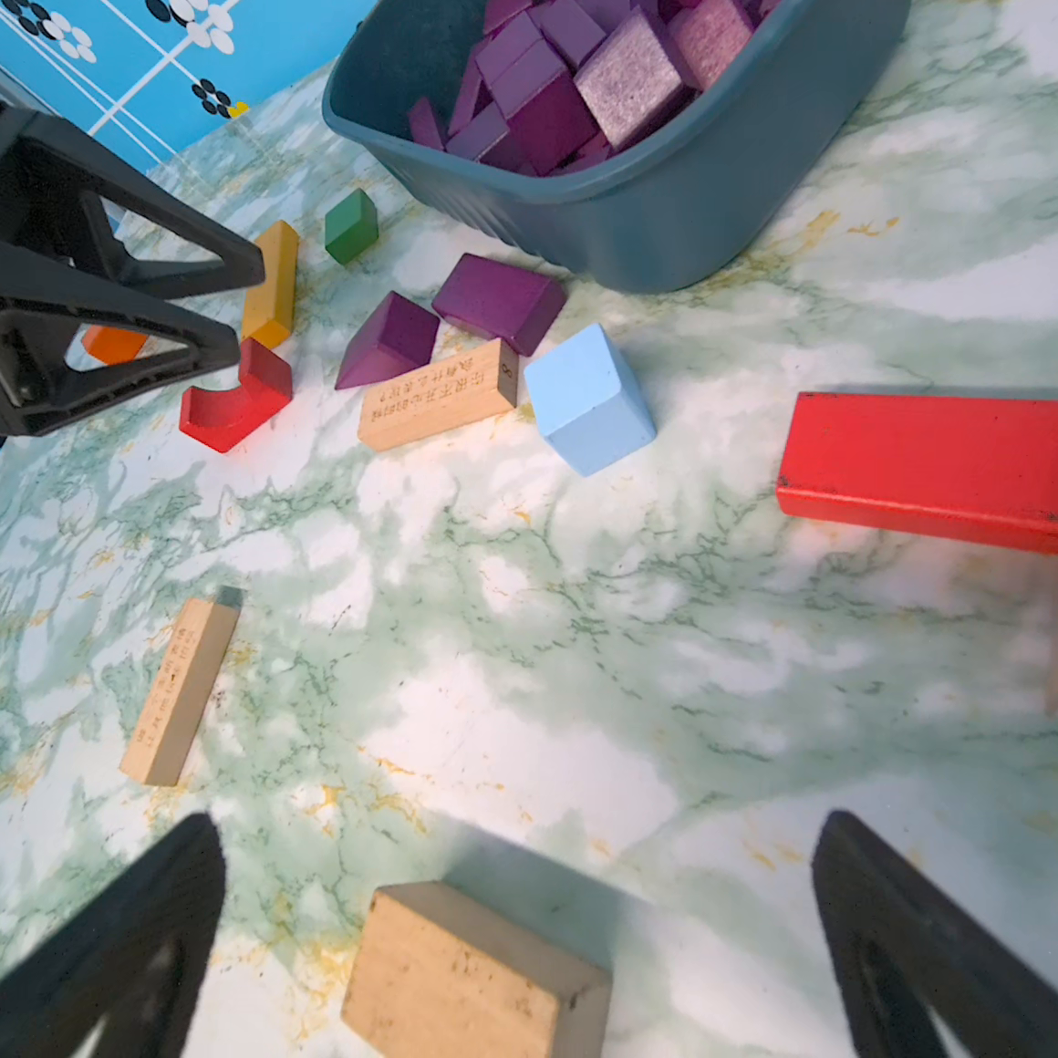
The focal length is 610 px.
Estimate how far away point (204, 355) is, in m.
0.22
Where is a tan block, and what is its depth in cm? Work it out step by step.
Pixel: (473, 978)
Edges: (350, 969), (604, 969)
Span in the image = 604 - 350 = 254 px
True span ~ 6.4 cm
Depth = focal length * true span / span in the image = 610 * 6.4 / 254 = 15.4 cm
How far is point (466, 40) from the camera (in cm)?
33.7
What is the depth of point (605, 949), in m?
0.15
